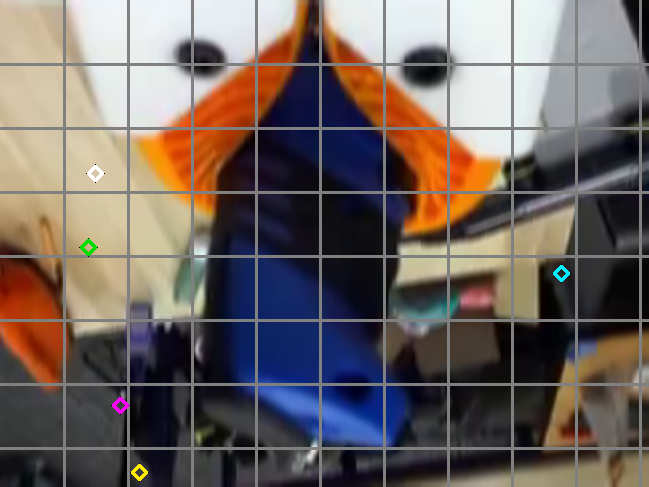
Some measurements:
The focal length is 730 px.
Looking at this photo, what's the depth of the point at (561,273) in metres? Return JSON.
{"answer_m": 1.5}

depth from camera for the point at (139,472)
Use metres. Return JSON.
{"answer_m": 3.3}

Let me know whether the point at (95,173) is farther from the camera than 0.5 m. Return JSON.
{"answer": true}

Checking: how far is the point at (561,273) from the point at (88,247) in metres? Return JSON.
{"answer_m": 1.0}

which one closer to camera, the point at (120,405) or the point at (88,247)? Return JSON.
{"answer": "point at (88,247)"}

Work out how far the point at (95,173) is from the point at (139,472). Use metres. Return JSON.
{"answer_m": 2.8}

